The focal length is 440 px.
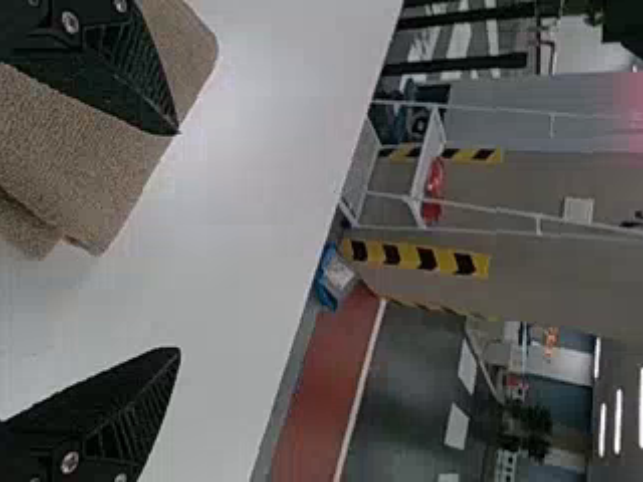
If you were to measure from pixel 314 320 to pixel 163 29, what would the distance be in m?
2.08

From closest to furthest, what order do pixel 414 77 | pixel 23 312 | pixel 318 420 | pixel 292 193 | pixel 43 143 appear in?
1. pixel 43 143
2. pixel 23 312
3. pixel 292 193
4. pixel 318 420
5. pixel 414 77

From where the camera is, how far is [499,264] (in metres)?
2.01

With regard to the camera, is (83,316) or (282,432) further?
(282,432)

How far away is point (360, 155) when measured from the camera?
235.0cm

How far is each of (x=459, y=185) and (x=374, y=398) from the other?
5.834 ft

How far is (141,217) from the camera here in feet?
1.13

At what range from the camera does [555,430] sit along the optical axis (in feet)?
39.59

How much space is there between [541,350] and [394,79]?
11.42 meters

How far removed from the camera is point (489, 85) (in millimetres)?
2490

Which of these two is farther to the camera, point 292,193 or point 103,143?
point 292,193

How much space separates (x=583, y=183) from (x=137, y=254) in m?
2.20

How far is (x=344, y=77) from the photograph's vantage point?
594 millimetres

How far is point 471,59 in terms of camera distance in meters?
1.99

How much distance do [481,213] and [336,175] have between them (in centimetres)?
173.9

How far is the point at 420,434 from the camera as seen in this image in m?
4.67

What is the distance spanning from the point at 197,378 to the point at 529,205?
80.55 inches

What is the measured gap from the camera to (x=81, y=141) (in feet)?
0.73

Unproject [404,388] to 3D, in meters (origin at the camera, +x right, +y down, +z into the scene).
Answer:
(0.766, 1.351, 3.946)

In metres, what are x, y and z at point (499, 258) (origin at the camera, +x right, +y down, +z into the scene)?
(0.846, 0.081, 2.019)

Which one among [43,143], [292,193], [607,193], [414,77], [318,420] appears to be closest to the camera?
[43,143]

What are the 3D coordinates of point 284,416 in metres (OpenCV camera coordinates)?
(-0.176, 0.847, 2.116)
